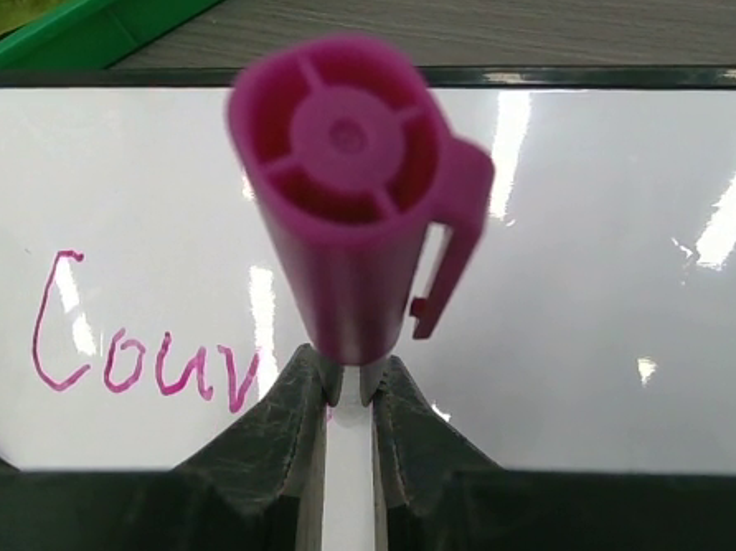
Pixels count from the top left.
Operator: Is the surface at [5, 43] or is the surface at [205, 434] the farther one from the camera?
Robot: The surface at [5, 43]
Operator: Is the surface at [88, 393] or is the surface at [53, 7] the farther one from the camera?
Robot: The surface at [53, 7]
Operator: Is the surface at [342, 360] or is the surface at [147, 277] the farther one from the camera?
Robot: The surface at [147, 277]
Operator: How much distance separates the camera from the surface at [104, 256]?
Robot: 0.22 m
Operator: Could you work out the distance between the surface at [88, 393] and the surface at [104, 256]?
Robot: 0.05 m
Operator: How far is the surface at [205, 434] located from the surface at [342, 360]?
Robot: 0.13 m
